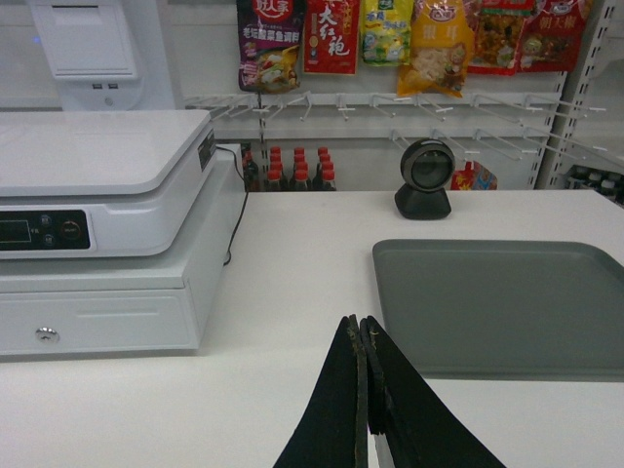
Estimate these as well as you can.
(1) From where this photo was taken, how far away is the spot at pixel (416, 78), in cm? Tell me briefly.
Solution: The estimated depth of the spot at pixel (416, 78) from the camera is 108.1 centimeters.
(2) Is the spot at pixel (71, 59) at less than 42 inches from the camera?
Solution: Yes
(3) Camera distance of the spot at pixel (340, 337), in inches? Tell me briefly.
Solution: Relative to the camera, the spot at pixel (340, 337) sits at a depth of 3.4 inches.
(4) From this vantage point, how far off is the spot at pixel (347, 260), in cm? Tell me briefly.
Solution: The range from the camera to the spot at pixel (347, 260) is 58.2 centimeters.
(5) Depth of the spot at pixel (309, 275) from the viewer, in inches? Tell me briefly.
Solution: Along the camera's viewing axis, the spot at pixel (309, 275) is 21.6 inches out.
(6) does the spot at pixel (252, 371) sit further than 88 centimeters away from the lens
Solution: No
